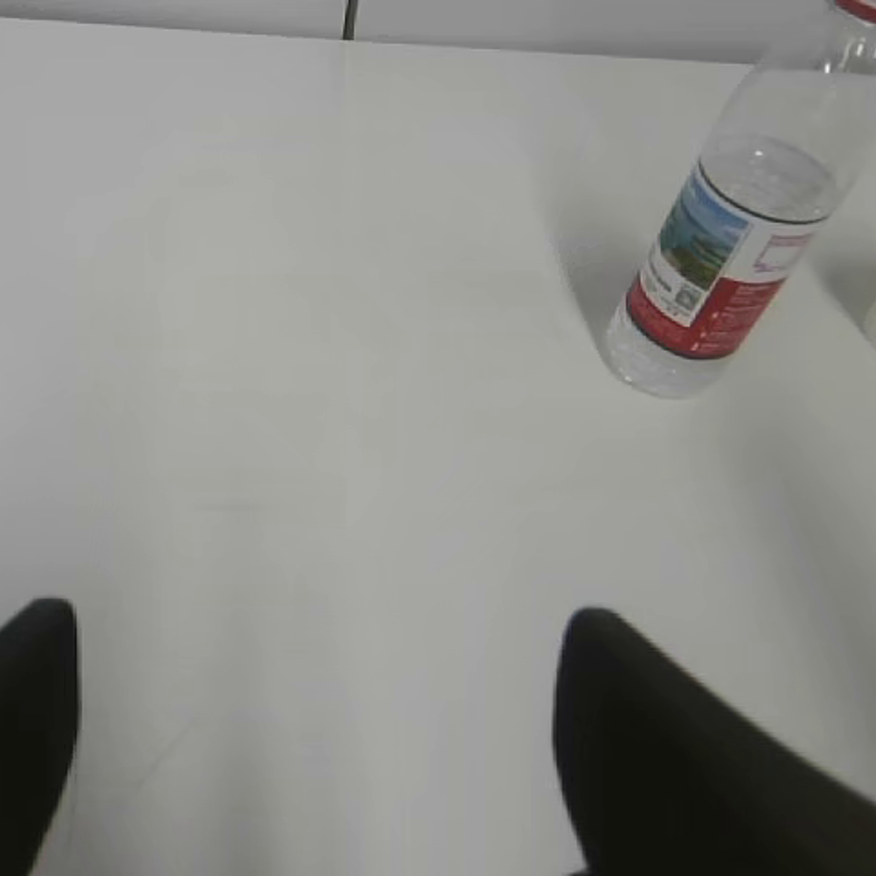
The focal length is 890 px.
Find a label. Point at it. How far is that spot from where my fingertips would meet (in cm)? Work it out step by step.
Where the fingertips would meet: at (332, 654), depth ≈ 12.0 cm
Label: at (712, 269), depth ≈ 39.8 cm
Ahead = object depth − fingertip depth = 39.8 − 12.0 = 27.8 cm
Right of the fingertips ≈ 17.3 cm
Down from the fingertips ≈ -9.6 cm
Straight-line distance = √(ahead² + right² + down²) = √(27.8² + 17.3² + (-9.6)²) = 34.1 cm
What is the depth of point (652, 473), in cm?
44.4
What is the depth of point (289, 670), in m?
0.362
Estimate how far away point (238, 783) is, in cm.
33.2
